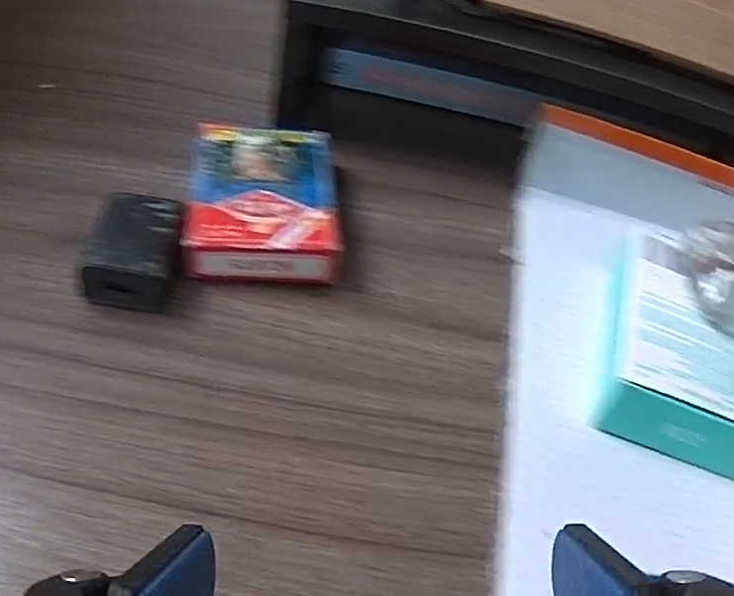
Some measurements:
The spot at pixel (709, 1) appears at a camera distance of 0.353 m.
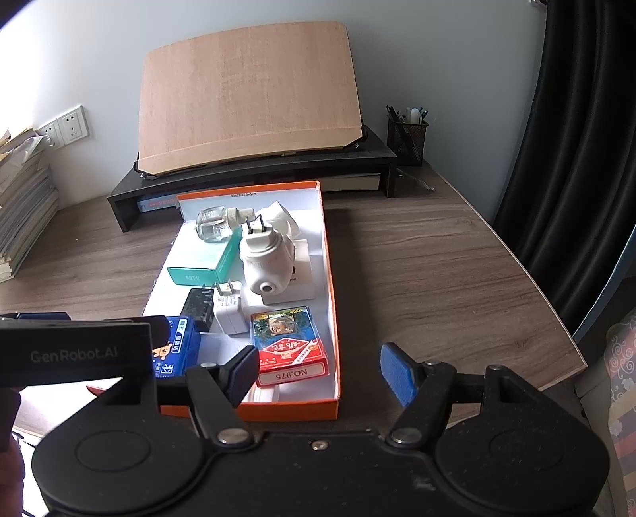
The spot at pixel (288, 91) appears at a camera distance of 0.421 m.
